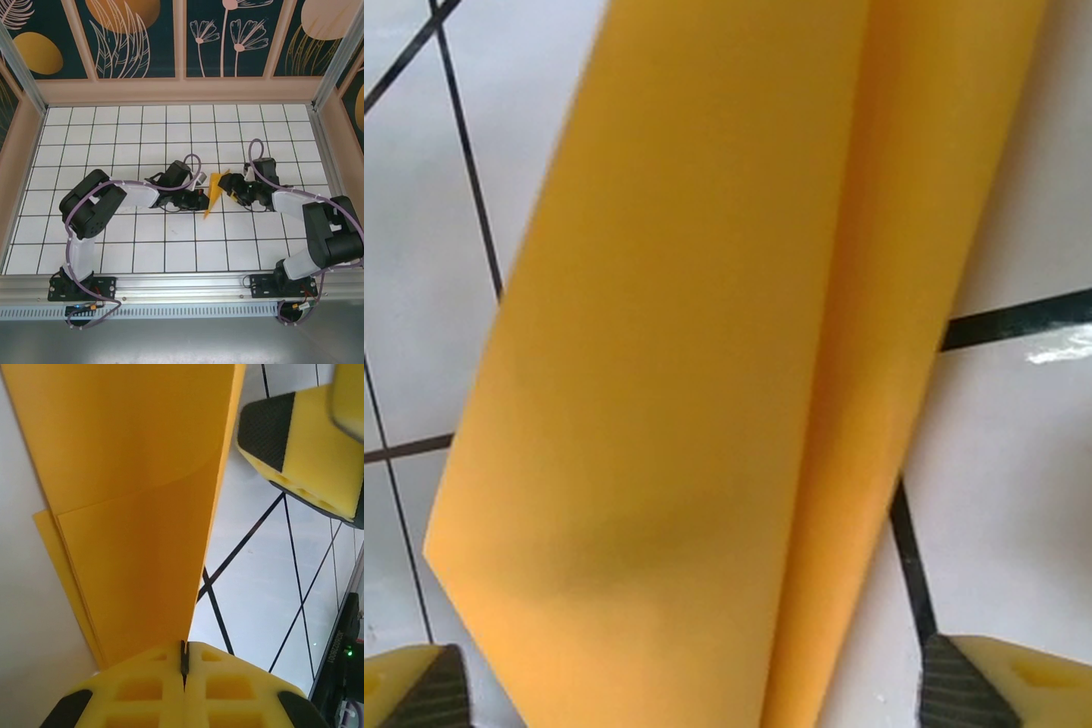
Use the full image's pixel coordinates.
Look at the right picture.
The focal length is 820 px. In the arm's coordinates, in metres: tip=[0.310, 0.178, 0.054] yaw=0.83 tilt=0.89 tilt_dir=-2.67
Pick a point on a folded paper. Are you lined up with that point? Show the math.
Folded paper: at (699, 353)
Going straight down, the gripper lands at: (913, 575)
Offset right in the picture ~ -0.009 m
Offset up in the picture ~ 0.036 m
Picture right, in the arm's axes = (cos(yaw), sin(yaw)) = (cos(0.83), sin(0.83)) = (0.675, 0.738)
Picture up, in the arm's axes = (-sin(yaw), cos(yaw)) = (-0.738, 0.675)
Move = offset right * picture right + offset up * picture up = -0.009 * (0.675, 0.738) + 0.036 * (-0.738, 0.675) = (-0.033, 0.018) m
New position = tip + move = (0.310, 0.178) + (-0.033, 0.018) = (0.277, 0.196) m
Length of the move = sqrt((-0.033)**2 + 0.018**2) = 0.038 m
Lined up (within 0.02 m)? 0.038 >= 0.02, so no
